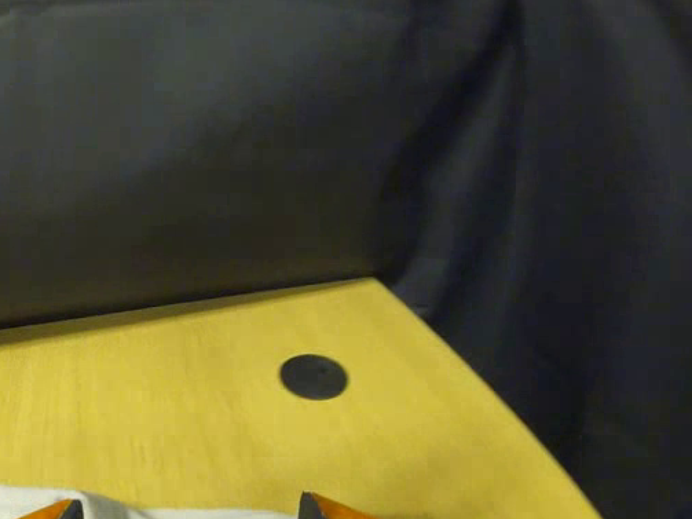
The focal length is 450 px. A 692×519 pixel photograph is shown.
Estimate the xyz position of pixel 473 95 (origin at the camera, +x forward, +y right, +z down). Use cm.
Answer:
(46.1, 16.1, -21.0)

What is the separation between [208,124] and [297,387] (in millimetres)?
230

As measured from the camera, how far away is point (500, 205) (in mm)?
560

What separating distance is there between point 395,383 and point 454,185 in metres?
0.276

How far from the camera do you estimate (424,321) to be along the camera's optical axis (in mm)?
556

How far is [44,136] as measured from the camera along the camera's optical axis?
228mm

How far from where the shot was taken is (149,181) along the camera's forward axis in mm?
286

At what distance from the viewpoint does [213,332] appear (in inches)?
14.46

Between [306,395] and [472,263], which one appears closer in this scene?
[306,395]

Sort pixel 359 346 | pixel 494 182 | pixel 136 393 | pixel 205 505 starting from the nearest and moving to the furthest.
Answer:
1. pixel 205 505
2. pixel 136 393
3. pixel 359 346
4. pixel 494 182

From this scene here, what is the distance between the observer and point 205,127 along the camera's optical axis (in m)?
0.294

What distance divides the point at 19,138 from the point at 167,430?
24.6 cm

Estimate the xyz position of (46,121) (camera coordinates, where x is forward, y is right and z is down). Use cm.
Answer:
(22.6, -18.1, -11.2)

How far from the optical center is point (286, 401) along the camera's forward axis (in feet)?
1.005

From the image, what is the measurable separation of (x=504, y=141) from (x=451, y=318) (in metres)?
0.282

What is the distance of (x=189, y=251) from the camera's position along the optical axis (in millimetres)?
340

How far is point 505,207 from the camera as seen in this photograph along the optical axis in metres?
0.566

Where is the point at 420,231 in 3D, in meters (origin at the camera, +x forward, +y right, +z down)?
(0.511, 0.088, -0.037)

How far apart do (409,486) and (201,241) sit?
0.848ft

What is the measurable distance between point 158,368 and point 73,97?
240 millimetres

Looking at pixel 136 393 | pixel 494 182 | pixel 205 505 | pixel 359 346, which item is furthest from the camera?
pixel 494 182

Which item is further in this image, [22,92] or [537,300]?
[537,300]

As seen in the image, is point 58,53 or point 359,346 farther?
point 359,346
